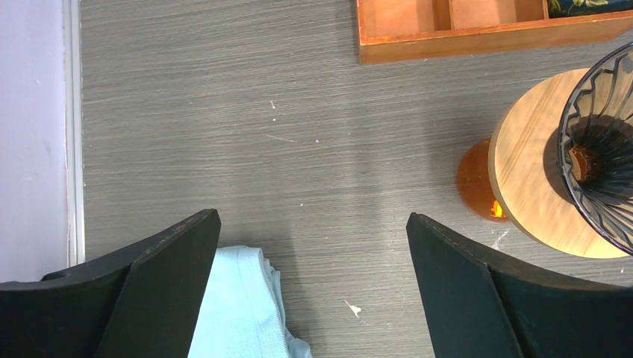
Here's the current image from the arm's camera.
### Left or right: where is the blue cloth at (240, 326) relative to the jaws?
In the photo, the blue cloth at (240, 326) is found to the left of the gripper.

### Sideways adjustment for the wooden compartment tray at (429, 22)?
The lateral move that lines the hand up with the wooden compartment tray at (429, 22) is 12.7 cm right.

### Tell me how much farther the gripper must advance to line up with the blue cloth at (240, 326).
Along the tool axis, the blue cloth at (240, 326) sits beyond the tool tip by 0.7 cm.

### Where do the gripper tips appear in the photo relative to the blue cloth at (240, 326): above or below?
The gripper tips appear above the blue cloth at (240, 326) in the photo.

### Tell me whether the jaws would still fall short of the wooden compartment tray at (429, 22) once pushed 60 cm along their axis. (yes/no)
no

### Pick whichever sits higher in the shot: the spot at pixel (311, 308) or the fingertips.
In the shot, the fingertips appear higher than the spot at pixel (311, 308).

